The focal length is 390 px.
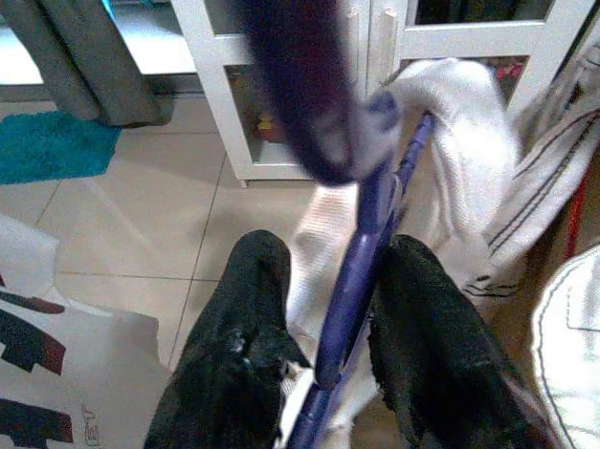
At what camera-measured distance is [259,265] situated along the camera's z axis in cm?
7.6

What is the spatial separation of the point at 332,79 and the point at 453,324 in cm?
4.5

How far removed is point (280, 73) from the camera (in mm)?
63

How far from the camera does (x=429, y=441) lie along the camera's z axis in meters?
0.06

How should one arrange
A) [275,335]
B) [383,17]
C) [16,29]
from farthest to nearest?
[16,29]
[383,17]
[275,335]

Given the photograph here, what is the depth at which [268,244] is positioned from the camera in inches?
3.27

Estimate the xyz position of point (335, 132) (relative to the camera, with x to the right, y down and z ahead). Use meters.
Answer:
(0.006, -0.017, 0.071)

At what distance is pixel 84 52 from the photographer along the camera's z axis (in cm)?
100.4

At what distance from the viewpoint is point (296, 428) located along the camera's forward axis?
9.1 centimetres

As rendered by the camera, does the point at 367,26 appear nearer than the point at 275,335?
No

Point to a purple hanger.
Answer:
(364, 254)

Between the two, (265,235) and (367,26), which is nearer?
(265,235)

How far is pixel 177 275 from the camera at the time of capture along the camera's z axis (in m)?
1.00

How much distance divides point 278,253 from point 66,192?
130.0 centimetres

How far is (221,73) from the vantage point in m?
0.81

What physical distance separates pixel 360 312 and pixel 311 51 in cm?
5.5

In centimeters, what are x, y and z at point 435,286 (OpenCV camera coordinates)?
(2.5, 1.1, 7.2)

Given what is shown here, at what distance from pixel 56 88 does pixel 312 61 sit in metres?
1.27
